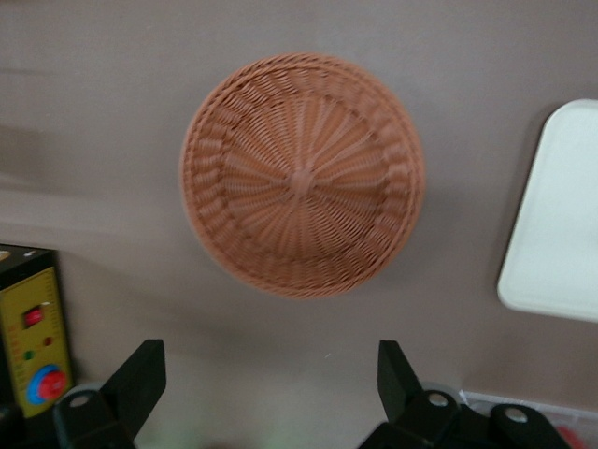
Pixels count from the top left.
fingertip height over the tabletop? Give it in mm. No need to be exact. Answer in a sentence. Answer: The drop is 344 millimeters.
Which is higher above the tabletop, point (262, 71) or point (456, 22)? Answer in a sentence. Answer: Point (262, 71) is higher.
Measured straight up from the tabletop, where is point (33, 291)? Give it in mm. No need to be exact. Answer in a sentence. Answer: Its height is 58 millimeters.
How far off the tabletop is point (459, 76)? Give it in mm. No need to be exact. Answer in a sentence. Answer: It's 0 millimeters up.
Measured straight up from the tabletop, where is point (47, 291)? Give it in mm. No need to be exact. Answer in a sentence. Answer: It's 34 millimeters up.
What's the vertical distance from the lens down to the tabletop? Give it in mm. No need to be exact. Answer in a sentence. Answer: The camera is at 483 millimeters.
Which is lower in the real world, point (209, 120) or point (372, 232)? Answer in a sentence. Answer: It's point (372, 232).
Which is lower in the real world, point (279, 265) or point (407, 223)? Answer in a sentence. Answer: Point (279, 265) is lower.
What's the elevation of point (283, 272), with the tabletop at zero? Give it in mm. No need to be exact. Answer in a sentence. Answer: Its height is 37 millimeters.
